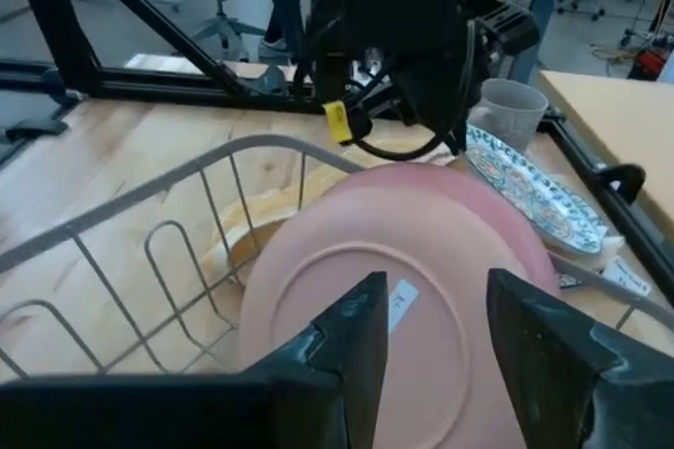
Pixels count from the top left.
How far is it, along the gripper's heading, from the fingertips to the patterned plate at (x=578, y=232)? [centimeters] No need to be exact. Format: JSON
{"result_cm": 28}
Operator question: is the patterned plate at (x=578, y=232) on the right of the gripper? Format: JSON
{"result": true}
